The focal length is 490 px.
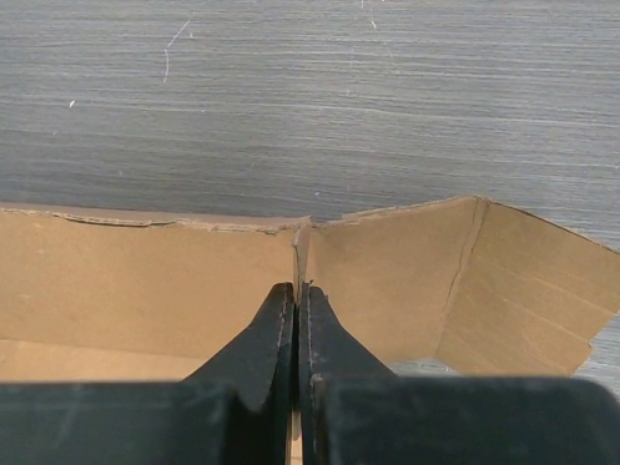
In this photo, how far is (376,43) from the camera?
37.0 cm

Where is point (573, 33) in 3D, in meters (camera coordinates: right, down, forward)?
(0.190, -0.144, 0.353)

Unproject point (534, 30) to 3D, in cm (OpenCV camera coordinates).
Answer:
(16.4, -14.7, 35.7)

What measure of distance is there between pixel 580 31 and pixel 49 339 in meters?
0.443

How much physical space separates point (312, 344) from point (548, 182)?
11.73 inches

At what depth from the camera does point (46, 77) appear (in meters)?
0.399

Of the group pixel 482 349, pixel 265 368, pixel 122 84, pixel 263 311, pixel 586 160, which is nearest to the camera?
pixel 265 368

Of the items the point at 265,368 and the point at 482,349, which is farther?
the point at 482,349

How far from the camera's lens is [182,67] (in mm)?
385

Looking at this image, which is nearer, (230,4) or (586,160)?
(586,160)

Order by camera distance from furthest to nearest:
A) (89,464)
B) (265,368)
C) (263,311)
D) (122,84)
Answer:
1. (122,84)
2. (263,311)
3. (265,368)
4. (89,464)

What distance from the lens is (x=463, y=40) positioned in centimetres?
36.2

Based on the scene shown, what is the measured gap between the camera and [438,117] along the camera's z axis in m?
0.355

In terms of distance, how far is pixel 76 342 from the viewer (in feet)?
1.133

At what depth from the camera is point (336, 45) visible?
1.225 ft

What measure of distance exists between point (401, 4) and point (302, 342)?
1.123ft

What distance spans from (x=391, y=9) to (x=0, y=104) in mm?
327

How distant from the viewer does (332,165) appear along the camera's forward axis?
358 mm

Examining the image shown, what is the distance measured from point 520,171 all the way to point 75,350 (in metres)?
0.344

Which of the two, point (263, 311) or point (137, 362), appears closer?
point (263, 311)

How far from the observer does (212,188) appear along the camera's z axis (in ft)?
1.198

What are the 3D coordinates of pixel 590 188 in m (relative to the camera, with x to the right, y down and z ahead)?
(0.191, -0.030, 0.334)

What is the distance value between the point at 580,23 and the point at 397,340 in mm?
265
